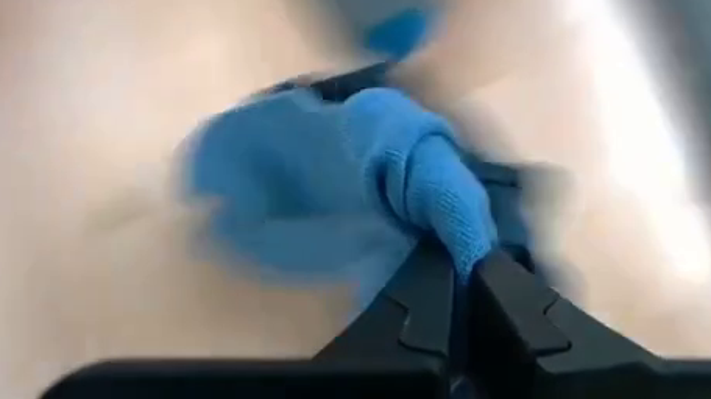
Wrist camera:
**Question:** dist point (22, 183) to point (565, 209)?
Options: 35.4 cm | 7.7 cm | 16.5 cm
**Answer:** 35.4 cm

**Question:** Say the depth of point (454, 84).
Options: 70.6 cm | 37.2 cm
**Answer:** 37.2 cm

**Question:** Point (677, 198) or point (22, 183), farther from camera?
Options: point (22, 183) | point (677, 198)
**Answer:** point (677, 198)

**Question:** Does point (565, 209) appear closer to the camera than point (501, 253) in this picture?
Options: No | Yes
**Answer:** No

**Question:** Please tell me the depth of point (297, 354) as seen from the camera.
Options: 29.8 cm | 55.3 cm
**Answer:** 29.8 cm

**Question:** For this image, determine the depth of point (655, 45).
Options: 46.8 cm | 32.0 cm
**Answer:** 46.8 cm

